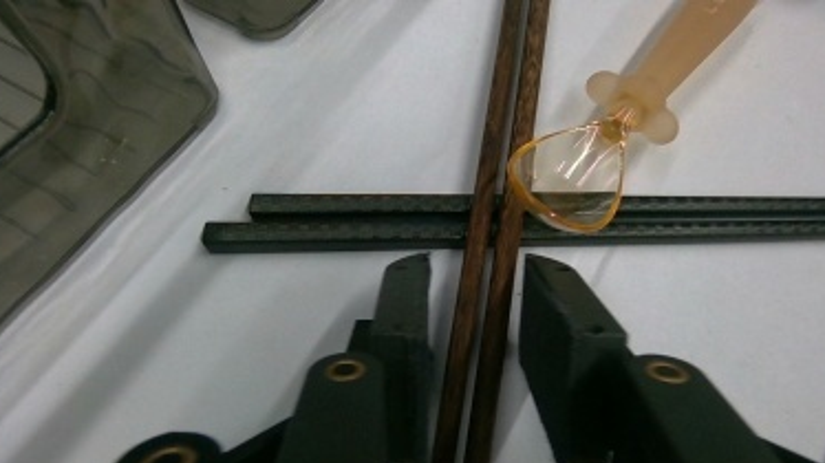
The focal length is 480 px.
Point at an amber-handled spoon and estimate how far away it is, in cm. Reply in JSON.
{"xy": [565, 166], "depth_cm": 12.4}
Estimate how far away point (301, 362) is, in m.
0.11
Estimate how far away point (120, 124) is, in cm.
10.8
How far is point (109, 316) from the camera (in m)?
0.11
